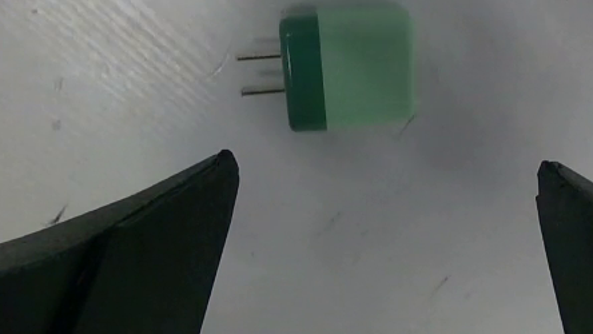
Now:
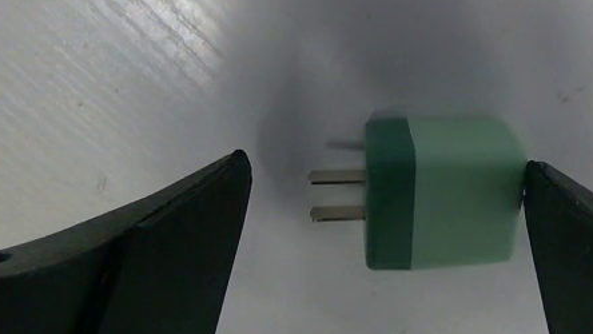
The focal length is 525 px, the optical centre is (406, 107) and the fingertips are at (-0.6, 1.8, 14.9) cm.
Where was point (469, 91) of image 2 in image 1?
out of view
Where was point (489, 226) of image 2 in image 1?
[390, 85]
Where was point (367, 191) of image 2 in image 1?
[285, 68]
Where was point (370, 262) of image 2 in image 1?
[293, 126]
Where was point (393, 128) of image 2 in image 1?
[304, 18]
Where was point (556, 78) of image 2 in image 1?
out of view
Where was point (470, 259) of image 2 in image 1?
[377, 114]
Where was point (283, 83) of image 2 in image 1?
out of view
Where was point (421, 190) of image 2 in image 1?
[328, 60]
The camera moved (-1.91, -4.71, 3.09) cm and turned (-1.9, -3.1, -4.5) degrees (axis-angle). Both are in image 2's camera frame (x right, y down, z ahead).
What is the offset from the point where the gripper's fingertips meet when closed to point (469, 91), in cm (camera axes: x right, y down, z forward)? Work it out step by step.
Same point in image 1: out of view, so can't triangulate
Estimated depth ≈ 15.7 cm
Right of the camera = (x - centre x) × depth / focal length = (469 - 406) × 15.7 / 525 = 1.9 cm
Down from the camera = (y - centre y) × depth / focal length = (91 - 107) × 15.7 / 525 = -0.5 cm
From the fingertips = (right, down, depth) - fingertips = (1.9, -0.5, 15.7) - (-0.6, 1.8, 14.9) = (2.5, -2.3, 0.8) cm
Would closing now pinch that exact spot? no
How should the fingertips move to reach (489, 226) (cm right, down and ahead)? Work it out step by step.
Same point in image 1: (390, 85)
Lens distortion: small
With the camera's turn undone = (390, 85) rotated by (1.9, 3.1, 4.5) degrees = (421, 67)
Disparity in y = 67 - 226 = -159 px
Pixels from centre = 67 - 107 = -40 px
Depth = (focal length × move down - pixels from centre × move ahead) / disparity = (525 × (-4.71) - (-40) × 3.09) / (-159) = (-2472.75 - (-123.6)) / (-159) = -2349.15 / (-159) = 14.8 cm
Right of the camera = (x - centre x) × depth / focal length = (489 - 406) × 14.8 / 525 = 2.3 cm
Down from the camera = (y - centre y) × depth / focal length = (226 - 107) × 14.8 / 525 = 3.4 cm
From the fingertips = (right, down, depth) - fingertips = (2.3, 3.4, 14.8) - (-0.6, 1.8, 14.9) = (2.9, 1.6, -0.1) cm
Would closing now pinch that exact spot? maybe
